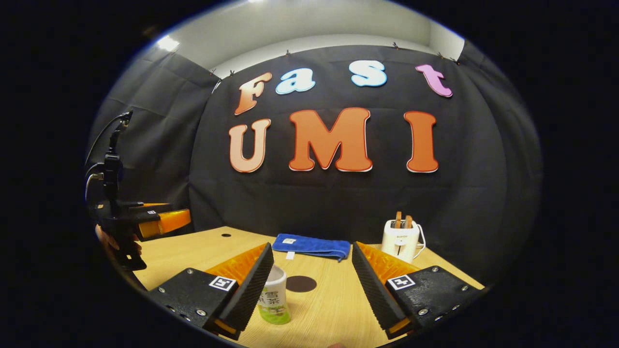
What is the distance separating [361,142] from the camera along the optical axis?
575 millimetres

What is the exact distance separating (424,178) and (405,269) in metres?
0.575

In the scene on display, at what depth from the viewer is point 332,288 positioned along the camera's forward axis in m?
0.305

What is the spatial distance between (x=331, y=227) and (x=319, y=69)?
36.95 inches

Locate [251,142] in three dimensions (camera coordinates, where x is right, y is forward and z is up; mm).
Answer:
(-299, 717, 203)

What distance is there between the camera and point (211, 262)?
364 mm

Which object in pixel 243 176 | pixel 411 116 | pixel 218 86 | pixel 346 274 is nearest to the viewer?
pixel 346 274

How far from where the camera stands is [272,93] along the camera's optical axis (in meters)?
0.717

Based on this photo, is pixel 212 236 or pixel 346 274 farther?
pixel 212 236

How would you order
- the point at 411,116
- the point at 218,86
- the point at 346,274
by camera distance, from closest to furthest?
1. the point at 346,274
2. the point at 411,116
3. the point at 218,86

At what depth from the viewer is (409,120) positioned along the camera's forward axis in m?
0.518

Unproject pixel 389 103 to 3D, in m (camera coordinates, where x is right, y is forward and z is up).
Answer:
(0.355, 0.551, 0.382)

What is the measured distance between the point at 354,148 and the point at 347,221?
0.338 metres

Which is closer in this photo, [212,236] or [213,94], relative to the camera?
[212,236]

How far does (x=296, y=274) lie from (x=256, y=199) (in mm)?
442

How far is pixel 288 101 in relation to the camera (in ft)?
2.238

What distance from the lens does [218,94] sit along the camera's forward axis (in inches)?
33.11

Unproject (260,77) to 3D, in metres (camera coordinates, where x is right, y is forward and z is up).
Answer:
(-0.326, 0.760, 0.740)

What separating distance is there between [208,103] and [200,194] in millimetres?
781

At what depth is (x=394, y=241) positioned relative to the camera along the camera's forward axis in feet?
1.232

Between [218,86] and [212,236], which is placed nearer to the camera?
[212,236]

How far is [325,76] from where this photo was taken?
0.649m

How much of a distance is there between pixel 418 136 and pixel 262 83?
0.908 metres
